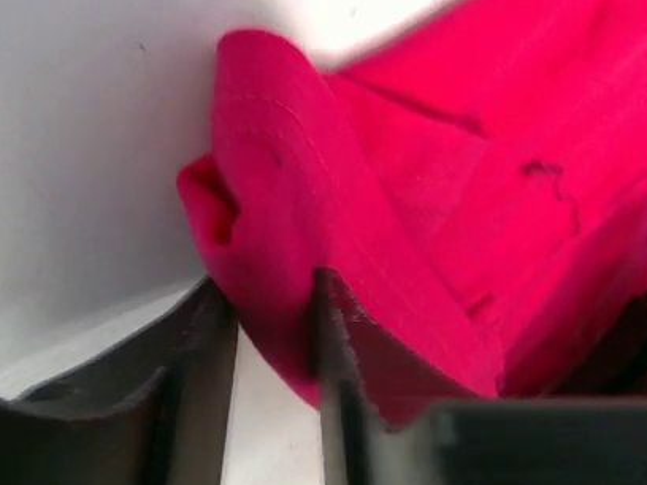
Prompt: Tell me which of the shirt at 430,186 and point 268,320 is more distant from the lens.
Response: The shirt at 430,186

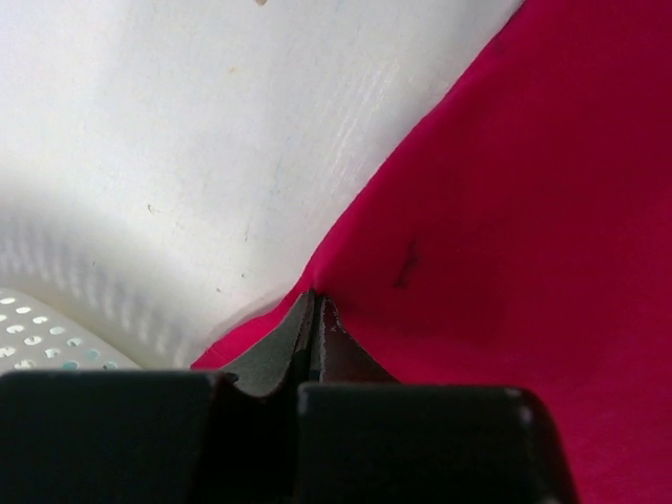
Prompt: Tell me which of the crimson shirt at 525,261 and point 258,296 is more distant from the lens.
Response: Point 258,296

